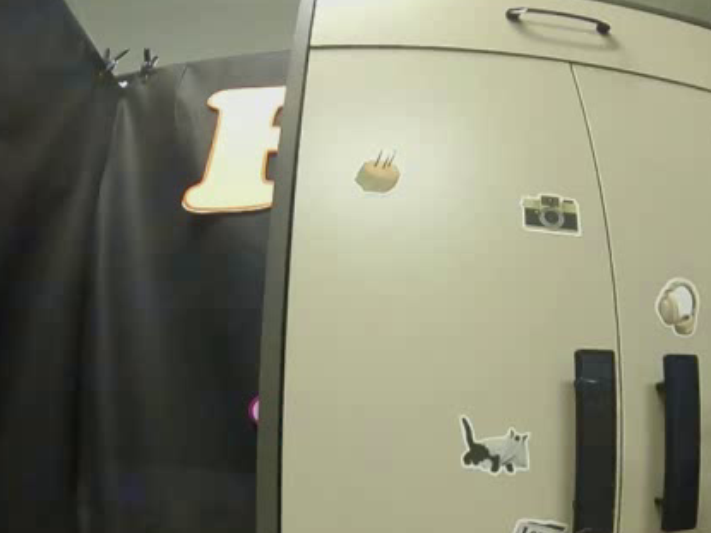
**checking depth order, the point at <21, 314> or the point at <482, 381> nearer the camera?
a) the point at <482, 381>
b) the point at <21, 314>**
a

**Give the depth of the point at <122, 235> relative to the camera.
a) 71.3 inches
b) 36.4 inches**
b

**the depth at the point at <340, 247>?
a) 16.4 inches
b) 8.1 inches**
a

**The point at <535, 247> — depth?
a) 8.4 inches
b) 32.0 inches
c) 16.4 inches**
c

